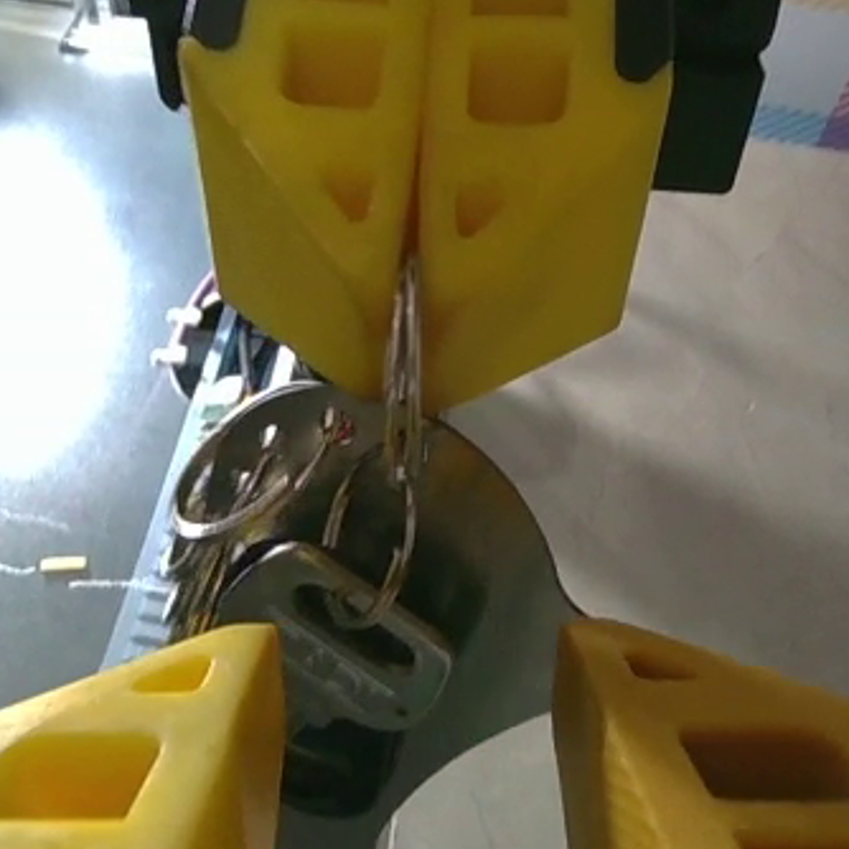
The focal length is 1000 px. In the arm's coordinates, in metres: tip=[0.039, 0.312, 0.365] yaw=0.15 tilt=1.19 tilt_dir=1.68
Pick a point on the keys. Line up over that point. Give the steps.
Keys: pixel (319, 621)
Where the gripper would land: (395, 762)
Error right in the picture ≈ -0.010 m
Error up in the picture ≈ 0.010 m
Picture right, in the arm's axes = (cos(yaw), sin(yaw)) = (cos(0.15), sin(0.15)) = (0.989, 0.149)
Picture up, in the arm's axes = (-sin(yaw), cos(yaw)) = (-0.149, 0.989)
Move = error right * picture right + error up * picture up = -0.010 * (0.989, 0.149) + 0.010 * (-0.149, 0.989) = (-0.011, 0.008) m
Goal = tip + move = (0.039, 0.312) + (-0.011, 0.008) = (0.028, 0.320) m
Length of the move = sqrt((-0.011)^2 + 0.008^2) = 0.014 m
Lined up to begin with (within 0.02 m)? 0.014 < 0.02, so yes
